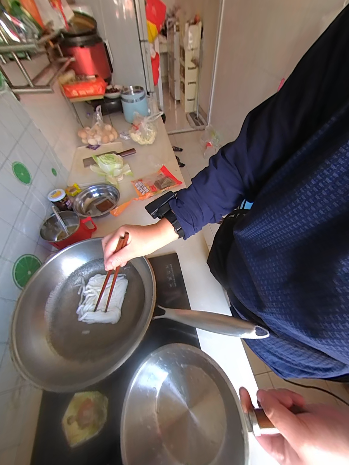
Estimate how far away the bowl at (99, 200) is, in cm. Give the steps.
Opposite edges: (73, 200), (119, 200)
Physical size ~ 20.9 cm
Apparent size = 119 - 73 = 46 px
Focal length ~ 160 px
Distance = focal length * physical size / apparent size = 160 * 20.9 / 46 = 72.7 cm
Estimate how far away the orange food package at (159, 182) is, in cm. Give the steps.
Opposite edges: (136, 199), (180, 180)
Physical size ~ 23.4 cm
Apparent size = sqrt((180 - 136)**2 + (199 - 180)**2) = 48 px
Distance = focal length * physical size / apparent size = 160 * 23.4 / 48 = 78.0 cm
